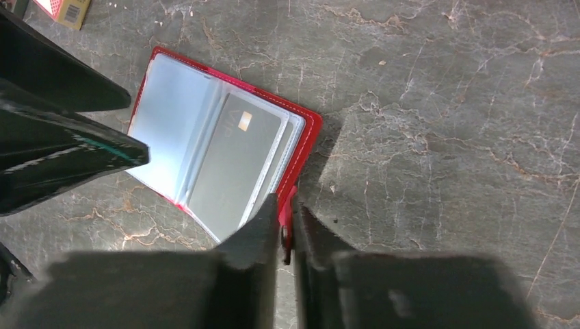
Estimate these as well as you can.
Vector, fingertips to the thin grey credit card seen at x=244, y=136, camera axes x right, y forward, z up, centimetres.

(-2.6, 3.6, 3.5)

